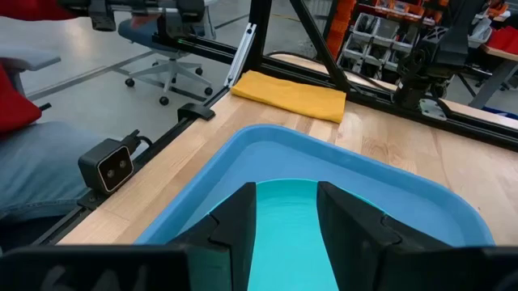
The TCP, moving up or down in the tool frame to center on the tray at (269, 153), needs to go 10 cm down.
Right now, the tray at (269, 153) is 29 cm from the gripper tips.
